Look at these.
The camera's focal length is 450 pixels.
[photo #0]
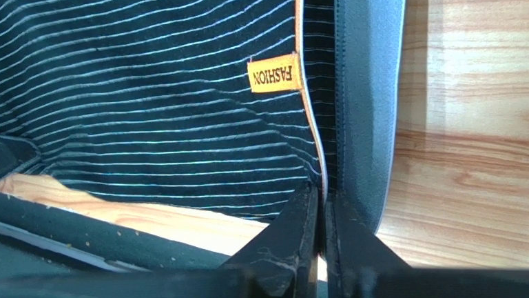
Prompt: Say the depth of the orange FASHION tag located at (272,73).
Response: 6.5 inches.

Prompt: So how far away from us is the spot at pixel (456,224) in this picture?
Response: 5.8 inches.

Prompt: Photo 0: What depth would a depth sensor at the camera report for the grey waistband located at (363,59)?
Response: 5.4 inches.

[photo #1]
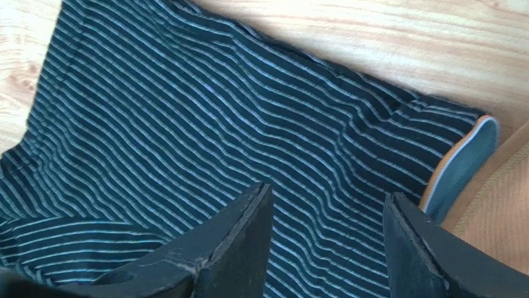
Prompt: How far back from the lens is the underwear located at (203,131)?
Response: 8.7 inches.

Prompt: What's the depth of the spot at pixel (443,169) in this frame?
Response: 5.9 inches.

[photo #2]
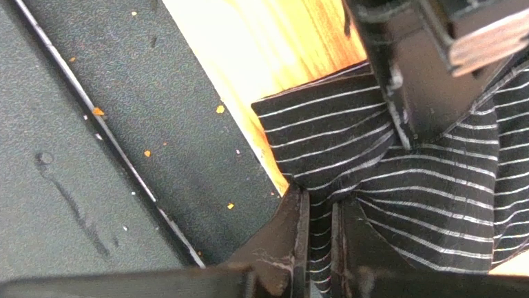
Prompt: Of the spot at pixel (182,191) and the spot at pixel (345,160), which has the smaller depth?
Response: The spot at pixel (345,160).

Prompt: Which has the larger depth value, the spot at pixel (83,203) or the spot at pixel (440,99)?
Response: The spot at pixel (83,203).

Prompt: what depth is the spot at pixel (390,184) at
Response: 5.1 inches.

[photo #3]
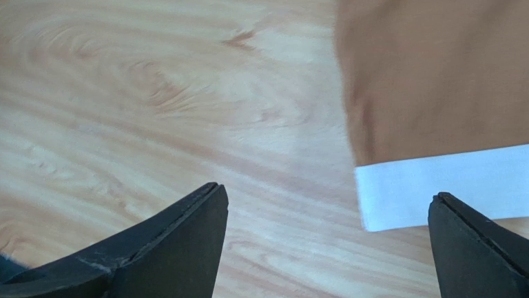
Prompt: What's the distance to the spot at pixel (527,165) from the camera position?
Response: 8.0 inches.

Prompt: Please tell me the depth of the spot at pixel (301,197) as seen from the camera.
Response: 10.5 inches.

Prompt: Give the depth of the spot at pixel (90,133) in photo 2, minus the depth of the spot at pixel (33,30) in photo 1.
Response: -5.3 inches.

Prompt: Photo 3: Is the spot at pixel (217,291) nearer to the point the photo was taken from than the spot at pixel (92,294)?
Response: No.

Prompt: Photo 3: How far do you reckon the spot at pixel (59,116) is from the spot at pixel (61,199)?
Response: 2.5 inches.

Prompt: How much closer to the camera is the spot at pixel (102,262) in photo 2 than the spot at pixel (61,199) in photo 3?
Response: 8.4 inches.

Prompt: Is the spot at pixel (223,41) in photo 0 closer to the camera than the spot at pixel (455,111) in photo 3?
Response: Yes.

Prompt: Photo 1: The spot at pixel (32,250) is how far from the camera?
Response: 10.7 inches.

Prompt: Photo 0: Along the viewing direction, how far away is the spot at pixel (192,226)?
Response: 8.7 inches.

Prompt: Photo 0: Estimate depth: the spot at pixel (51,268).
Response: 12.0 inches.

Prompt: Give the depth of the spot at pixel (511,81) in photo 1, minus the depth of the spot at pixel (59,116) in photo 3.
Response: -8.4 inches.

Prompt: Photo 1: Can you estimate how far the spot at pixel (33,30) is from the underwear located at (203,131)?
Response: 5.3 inches.

